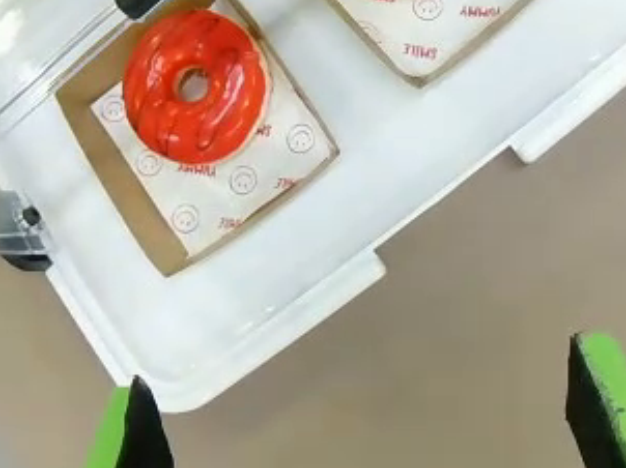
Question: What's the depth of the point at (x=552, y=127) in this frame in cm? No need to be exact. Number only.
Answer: 40

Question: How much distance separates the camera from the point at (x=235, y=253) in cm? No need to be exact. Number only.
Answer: 46

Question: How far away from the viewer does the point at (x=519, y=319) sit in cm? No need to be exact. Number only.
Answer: 44

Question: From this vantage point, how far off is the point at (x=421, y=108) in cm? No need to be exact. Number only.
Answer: 44

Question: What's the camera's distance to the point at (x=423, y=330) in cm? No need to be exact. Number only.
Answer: 45

